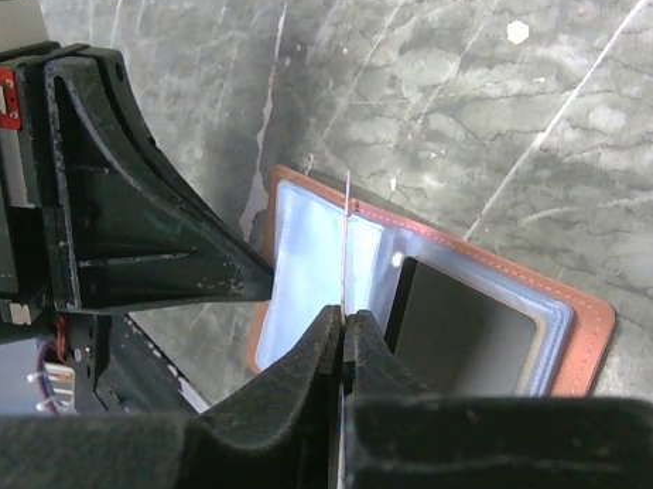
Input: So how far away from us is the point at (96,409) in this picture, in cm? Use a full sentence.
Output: From the viewpoint of this photo, the point at (96,409) is 44.1 centimetres away.
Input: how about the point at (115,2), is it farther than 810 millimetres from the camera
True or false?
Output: False
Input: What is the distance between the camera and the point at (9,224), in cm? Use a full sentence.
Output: In this image, the depth of the point at (9,224) is roughly 20.6 centimetres.
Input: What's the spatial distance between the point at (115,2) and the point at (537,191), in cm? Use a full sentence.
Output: The actual distance between the point at (115,2) and the point at (537,191) is close to 31.7 centimetres.
